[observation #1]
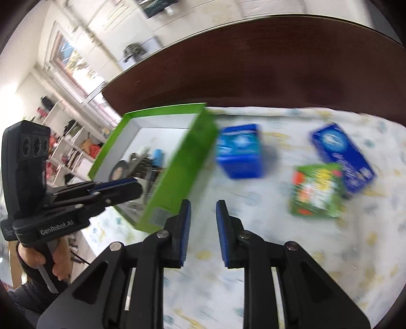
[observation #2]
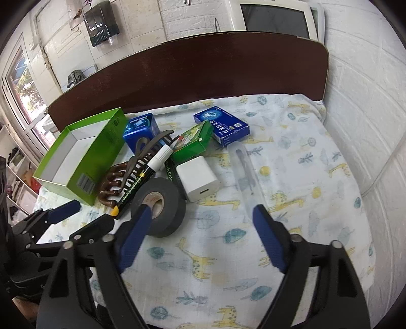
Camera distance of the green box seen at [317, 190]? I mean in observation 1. 13.4 centimeters.
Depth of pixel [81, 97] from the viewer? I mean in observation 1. 138.8 centimeters.
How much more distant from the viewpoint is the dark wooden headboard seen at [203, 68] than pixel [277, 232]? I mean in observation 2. 18.1 centimeters.
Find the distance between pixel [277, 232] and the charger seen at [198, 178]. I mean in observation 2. 12.2 centimeters.
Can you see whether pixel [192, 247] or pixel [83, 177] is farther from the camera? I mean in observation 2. Pixel [83, 177].
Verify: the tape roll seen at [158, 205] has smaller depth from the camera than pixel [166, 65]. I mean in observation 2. Yes.
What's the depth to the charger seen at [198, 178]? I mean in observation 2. 18.6 centimeters.
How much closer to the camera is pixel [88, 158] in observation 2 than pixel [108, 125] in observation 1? 167.9 centimeters.
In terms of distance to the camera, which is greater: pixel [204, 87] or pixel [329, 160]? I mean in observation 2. Pixel [204, 87].
